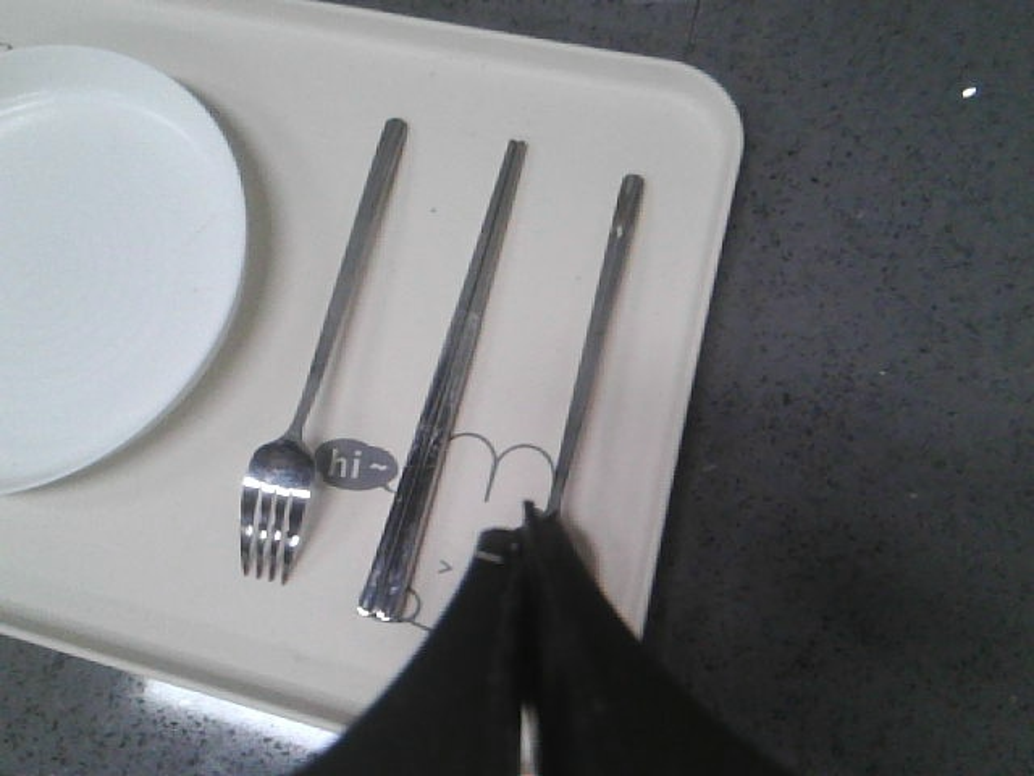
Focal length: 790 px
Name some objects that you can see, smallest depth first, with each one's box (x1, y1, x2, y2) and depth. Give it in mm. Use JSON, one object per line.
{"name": "metal chopsticks", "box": [357, 141, 527, 621], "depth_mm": 277}
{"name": "silver fork", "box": [239, 118, 407, 584], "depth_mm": 280}
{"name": "beige tray", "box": [0, 0, 742, 728], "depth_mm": 288}
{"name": "white plate", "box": [0, 45, 246, 493], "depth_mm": 325}

